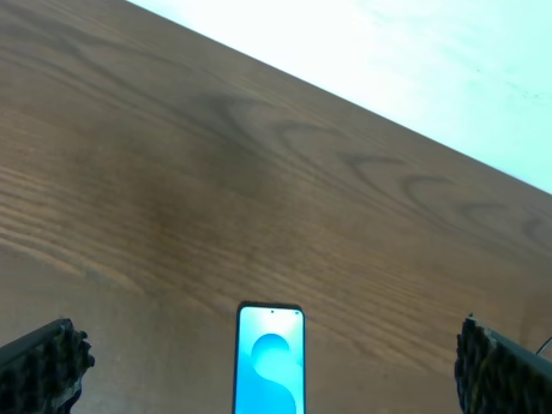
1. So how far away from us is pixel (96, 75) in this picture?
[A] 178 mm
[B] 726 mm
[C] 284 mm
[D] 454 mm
[D] 454 mm
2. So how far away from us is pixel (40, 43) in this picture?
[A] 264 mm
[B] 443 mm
[B] 443 mm
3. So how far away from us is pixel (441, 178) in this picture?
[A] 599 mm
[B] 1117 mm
[A] 599 mm
